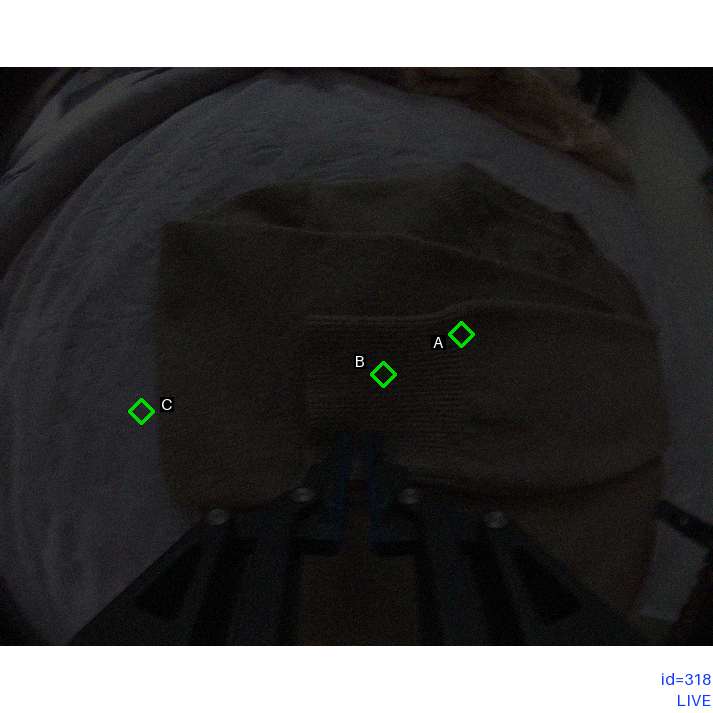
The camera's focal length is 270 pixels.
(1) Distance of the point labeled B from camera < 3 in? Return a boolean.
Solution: False
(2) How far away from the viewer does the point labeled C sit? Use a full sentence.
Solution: The distance between the lens and the point labeled C is 4.4 in.
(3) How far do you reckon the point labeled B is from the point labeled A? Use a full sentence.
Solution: distance from the point labeled B to the point labeled A is roughly 1.8 in
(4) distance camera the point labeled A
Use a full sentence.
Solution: The range from the camera to the point labeled A is 5.1 in.
